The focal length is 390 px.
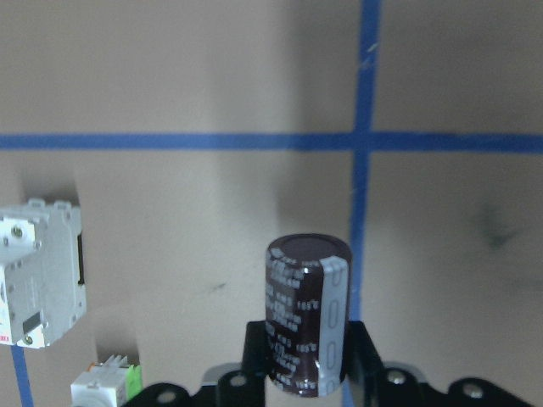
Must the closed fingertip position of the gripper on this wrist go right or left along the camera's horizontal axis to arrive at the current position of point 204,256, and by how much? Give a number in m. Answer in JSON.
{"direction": "left", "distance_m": 0.053}

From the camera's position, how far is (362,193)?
209mm

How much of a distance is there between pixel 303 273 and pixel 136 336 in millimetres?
165

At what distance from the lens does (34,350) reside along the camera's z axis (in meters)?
0.26

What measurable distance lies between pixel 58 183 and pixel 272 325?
0.16 metres

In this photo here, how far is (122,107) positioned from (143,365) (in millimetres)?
161

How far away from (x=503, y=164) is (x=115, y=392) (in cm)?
24.8

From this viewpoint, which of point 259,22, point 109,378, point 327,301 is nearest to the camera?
point 327,301

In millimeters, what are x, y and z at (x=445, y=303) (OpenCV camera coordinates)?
(95, 57, 220)

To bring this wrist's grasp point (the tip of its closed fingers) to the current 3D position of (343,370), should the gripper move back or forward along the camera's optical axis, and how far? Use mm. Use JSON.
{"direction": "back", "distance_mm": 19}

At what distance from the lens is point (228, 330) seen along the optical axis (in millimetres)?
239

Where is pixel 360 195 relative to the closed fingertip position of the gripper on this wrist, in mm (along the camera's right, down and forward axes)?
(33, -62, 49)

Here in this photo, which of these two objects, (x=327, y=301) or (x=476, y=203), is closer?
(x=327, y=301)

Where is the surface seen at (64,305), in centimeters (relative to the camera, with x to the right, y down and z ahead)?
(-12.4, 6.1, 23.1)

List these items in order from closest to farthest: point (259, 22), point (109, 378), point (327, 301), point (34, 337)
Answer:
1. point (327, 301)
2. point (259, 22)
3. point (34, 337)
4. point (109, 378)

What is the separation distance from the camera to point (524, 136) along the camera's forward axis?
194 mm

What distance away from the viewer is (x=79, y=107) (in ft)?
0.70

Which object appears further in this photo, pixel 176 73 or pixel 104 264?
pixel 104 264

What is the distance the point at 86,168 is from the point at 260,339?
147 mm

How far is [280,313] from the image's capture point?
0.14 m

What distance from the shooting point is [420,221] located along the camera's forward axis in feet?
0.69

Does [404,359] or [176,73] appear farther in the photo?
[404,359]

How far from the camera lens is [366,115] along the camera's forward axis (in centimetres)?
19.9

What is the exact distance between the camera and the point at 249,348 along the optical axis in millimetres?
135

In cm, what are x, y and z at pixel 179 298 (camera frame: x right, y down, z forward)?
(-5.8, 5.8, 23.7)

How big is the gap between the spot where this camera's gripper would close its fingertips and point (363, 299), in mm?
75

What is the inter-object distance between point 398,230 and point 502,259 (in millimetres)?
58
